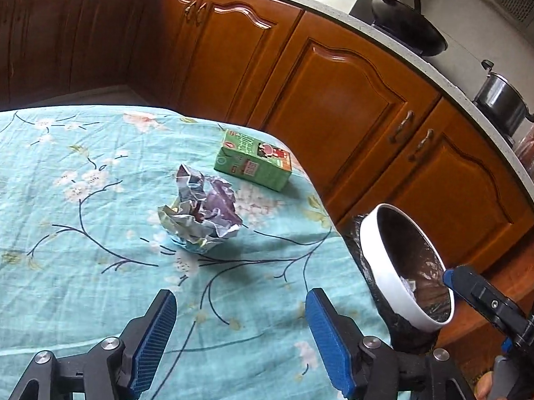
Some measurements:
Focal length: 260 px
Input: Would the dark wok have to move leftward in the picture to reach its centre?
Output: yes
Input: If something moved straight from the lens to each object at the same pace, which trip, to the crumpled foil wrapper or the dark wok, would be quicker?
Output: the crumpled foil wrapper
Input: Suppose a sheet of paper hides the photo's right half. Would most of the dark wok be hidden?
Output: yes
